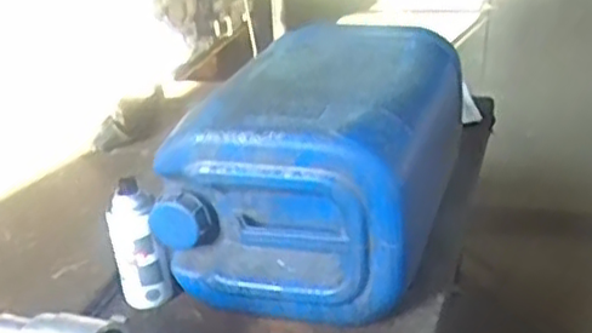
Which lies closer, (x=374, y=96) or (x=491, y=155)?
(x=374, y=96)

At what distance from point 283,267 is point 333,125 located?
0.594 ft

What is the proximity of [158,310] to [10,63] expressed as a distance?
6.055ft

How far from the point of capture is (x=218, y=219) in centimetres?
87.8

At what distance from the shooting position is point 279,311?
0.877m

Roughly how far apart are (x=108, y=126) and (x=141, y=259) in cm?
51.5

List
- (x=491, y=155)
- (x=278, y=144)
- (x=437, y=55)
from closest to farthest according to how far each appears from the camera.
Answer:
1. (x=278, y=144)
2. (x=437, y=55)
3. (x=491, y=155)

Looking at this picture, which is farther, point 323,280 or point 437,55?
point 437,55

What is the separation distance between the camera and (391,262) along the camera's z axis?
80.4cm

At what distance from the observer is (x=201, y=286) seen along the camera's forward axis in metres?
0.898

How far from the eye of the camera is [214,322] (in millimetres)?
892

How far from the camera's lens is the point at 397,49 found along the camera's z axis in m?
1.028

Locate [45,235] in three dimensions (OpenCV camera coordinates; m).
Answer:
(-0.355, 0.098, 1.095)

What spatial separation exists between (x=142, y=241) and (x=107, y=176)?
452mm

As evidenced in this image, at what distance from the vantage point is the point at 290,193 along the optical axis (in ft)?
2.637

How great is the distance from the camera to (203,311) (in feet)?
2.991

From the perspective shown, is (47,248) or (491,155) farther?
(491,155)

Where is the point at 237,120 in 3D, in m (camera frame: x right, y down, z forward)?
(-0.062, -0.048, 0.809)

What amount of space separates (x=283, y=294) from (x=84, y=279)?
28.8cm

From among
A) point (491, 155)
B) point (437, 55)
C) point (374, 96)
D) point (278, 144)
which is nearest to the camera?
point (278, 144)

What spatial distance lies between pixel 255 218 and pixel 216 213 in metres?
0.048

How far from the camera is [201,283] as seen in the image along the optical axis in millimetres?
899

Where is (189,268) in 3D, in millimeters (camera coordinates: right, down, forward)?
(-124, 119, 903)
